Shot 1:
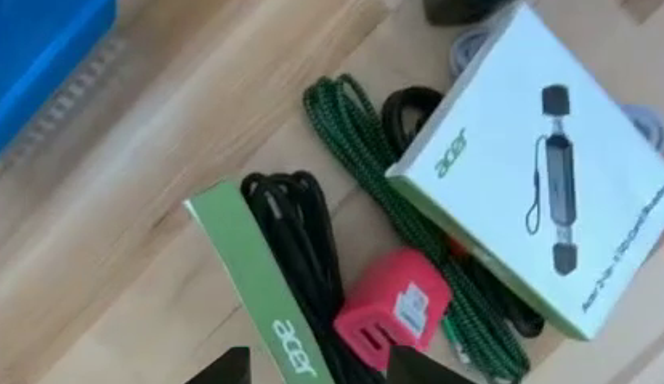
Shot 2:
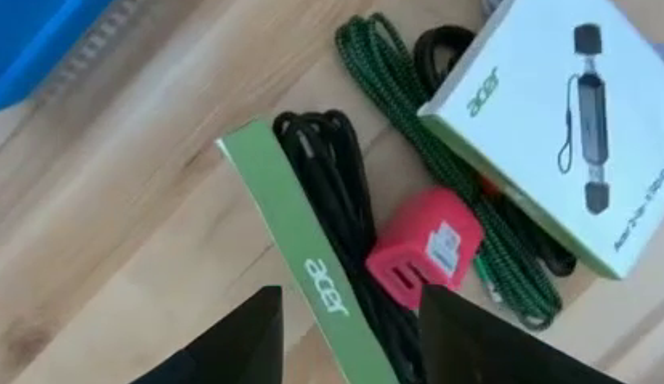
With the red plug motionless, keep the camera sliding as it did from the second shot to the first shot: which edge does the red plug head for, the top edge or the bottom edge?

the bottom edge

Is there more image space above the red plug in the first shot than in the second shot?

yes

